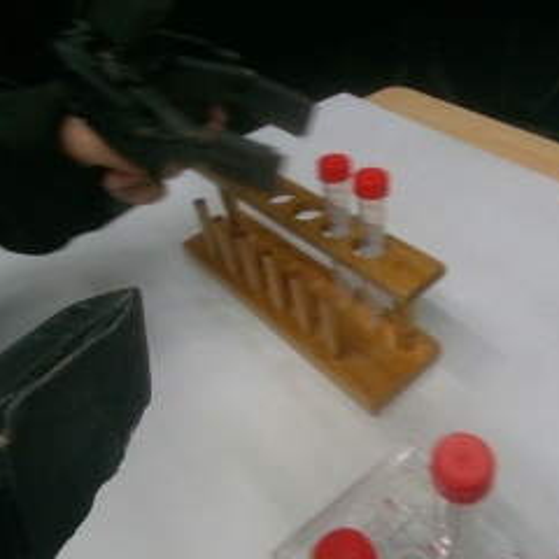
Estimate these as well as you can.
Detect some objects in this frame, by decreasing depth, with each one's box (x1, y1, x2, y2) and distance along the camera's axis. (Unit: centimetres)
wooden test tube rack: [184, 172, 445, 412]; 34.2 cm
red-capped test tube: [317, 154, 352, 238]; 30.1 cm
red-capped test tube: [354, 168, 389, 259]; 28.2 cm
red-capped test tube: [431, 433, 496, 559]; 16.4 cm

